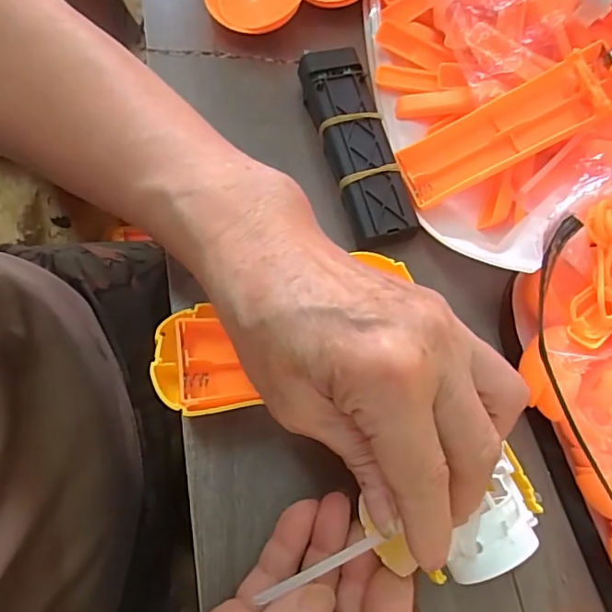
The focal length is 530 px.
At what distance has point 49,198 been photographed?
648 millimetres

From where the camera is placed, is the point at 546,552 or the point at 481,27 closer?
the point at 546,552

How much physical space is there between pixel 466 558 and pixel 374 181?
17.3 cm

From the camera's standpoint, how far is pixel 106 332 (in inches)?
14.28

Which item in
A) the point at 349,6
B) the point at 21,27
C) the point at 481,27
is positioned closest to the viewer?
the point at 21,27

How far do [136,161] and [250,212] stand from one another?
0.05 m

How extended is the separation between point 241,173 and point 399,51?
0.17 metres

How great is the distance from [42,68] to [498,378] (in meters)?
0.21

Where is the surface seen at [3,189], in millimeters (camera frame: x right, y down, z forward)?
(-334, -129, 590)

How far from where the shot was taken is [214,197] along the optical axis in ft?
0.62

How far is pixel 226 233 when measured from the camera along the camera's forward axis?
0.18 m

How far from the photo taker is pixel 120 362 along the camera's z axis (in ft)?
1.17

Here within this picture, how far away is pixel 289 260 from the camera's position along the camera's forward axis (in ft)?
0.58

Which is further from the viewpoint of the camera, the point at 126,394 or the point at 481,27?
the point at 126,394

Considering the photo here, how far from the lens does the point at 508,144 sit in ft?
0.90

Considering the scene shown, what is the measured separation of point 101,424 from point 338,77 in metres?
0.22

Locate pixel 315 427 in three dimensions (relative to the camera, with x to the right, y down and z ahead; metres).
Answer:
(0.003, 0.039, 0.173)

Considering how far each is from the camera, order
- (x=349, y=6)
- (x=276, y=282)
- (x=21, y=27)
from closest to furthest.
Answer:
(x=276, y=282) → (x=21, y=27) → (x=349, y=6)

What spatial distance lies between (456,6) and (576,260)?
6.37 inches

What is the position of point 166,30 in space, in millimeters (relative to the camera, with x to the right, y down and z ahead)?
(-80, -159, 305)

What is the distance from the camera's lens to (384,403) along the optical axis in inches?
6.04

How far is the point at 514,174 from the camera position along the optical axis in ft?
0.93

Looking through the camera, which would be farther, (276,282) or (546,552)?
(546,552)
